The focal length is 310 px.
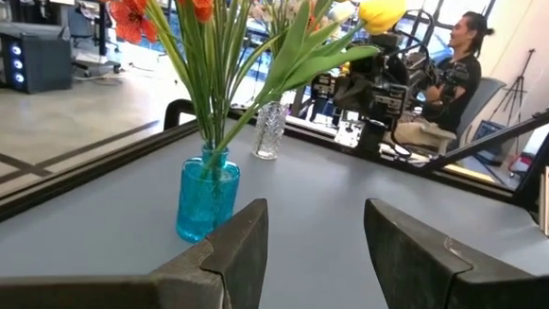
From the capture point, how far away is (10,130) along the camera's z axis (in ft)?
7.22

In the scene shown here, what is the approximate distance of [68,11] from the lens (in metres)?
3.25

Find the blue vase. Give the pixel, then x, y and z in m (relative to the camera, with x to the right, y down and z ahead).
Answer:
(208, 197), at (-0.071, 0.047, 0.333)

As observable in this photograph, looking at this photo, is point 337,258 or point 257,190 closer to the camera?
point 337,258

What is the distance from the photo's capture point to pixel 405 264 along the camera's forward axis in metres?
0.07

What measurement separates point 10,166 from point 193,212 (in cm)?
206.1

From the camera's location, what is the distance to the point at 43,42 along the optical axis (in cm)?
287.0

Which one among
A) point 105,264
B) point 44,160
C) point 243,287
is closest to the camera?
point 243,287

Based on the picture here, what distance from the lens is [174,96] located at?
3.74m

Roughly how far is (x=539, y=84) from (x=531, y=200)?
4.47 m

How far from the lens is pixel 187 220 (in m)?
0.34

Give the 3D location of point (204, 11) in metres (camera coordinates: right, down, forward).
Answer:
(-0.051, -0.104, 0.226)

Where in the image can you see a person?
[472,69]

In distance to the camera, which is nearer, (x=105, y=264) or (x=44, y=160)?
(x=105, y=264)

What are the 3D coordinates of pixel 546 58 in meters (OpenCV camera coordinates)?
(3.505, -1.244, 3.768)

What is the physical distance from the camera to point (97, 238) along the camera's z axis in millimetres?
321

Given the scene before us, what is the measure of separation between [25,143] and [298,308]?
2.48 metres

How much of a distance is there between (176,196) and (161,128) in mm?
2578

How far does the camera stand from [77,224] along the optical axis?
0.33m
